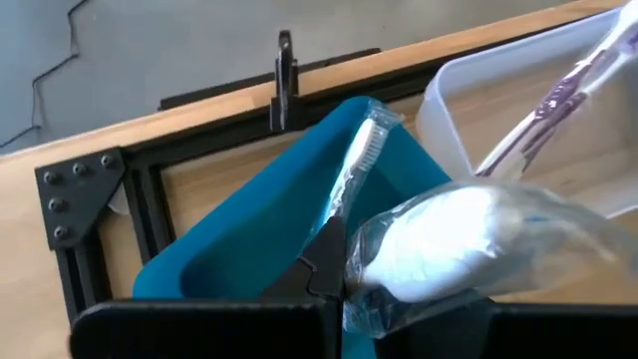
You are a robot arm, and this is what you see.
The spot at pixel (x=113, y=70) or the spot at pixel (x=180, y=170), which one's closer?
The spot at pixel (x=180, y=170), by the look of it.
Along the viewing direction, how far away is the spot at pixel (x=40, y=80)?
That's 1118 millimeters.
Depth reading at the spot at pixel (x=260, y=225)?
Close to 242 millimeters.
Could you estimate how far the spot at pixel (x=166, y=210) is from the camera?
Close to 240 millimeters.
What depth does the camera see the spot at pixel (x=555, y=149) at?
It's about 264 millimeters away.
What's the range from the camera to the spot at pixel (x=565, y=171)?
It's about 264 millimeters away.
